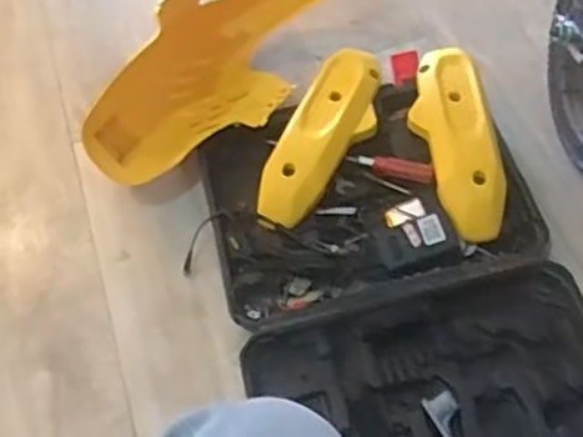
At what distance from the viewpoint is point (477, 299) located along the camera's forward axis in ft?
2.959

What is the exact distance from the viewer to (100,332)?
38.50 inches

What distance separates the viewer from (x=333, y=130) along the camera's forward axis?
39.45 inches

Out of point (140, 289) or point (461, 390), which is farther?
point (140, 289)

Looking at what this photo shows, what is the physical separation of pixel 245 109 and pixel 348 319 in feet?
1.146

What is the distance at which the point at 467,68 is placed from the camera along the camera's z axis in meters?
1.038

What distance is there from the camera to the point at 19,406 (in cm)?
93.2

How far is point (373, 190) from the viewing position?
3.319 feet

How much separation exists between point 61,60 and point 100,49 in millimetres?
66

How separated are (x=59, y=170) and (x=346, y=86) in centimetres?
44.2

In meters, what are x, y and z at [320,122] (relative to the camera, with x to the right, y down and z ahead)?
(0.039, -0.129, 1.011)

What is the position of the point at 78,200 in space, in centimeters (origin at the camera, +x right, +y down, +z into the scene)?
(-31.0, -2.6, 109.6)

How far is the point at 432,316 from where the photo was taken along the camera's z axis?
90.2 cm

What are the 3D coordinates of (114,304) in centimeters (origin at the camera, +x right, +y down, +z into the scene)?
(-23.4, 11.3, 99.5)

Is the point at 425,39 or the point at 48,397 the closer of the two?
the point at 48,397

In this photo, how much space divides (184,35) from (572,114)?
550 mm

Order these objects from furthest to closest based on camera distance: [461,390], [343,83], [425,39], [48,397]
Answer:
1. [425,39]
2. [343,83]
3. [48,397]
4. [461,390]

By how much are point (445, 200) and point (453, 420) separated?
283 millimetres

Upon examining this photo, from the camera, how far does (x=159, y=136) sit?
1.082 metres

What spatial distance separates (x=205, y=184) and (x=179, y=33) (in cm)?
21.4

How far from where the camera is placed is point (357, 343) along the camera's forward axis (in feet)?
2.950

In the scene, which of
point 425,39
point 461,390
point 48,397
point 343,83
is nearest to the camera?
point 461,390

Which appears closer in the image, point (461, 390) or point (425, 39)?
point (461, 390)
